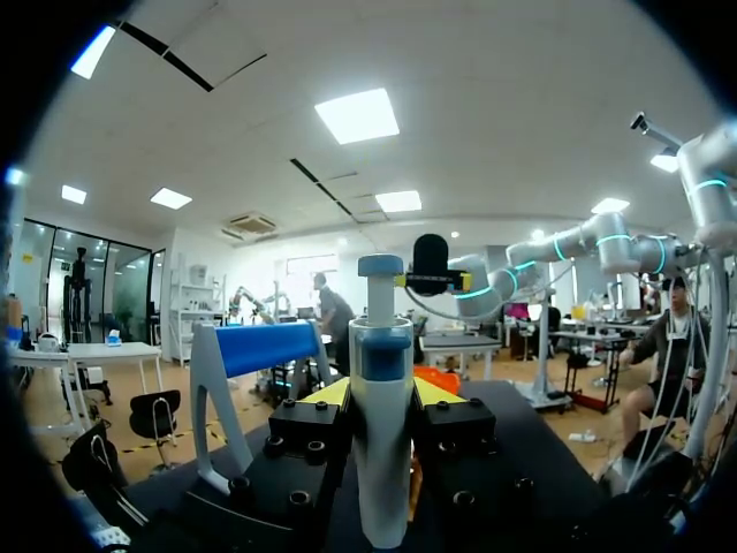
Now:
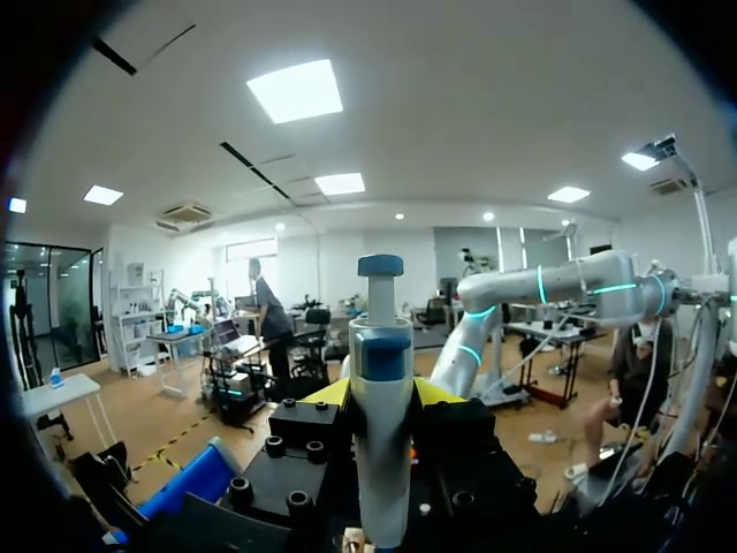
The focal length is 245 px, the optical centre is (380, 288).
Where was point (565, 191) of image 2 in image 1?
[607, 203]
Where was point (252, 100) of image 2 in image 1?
[319, 123]
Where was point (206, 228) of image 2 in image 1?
[270, 240]
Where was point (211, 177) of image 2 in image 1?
[279, 191]
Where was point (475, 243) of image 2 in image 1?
hidden
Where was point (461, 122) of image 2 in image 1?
[501, 140]
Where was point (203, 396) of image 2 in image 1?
[257, 388]
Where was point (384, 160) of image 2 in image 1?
[437, 178]
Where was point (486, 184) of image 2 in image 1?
[533, 200]
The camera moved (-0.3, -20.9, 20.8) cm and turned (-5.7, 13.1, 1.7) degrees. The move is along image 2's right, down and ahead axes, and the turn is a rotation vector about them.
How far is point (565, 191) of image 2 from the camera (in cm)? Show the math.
Same point in image 1: (607, 203)
Lens distortion: too large to triangulate
Depth ≈ 295.6 cm
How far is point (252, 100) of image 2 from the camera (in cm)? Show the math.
Same point in image 1: (319, 123)
Lens distortion: too large to triangulate
Depth ≈ 120.4 cm
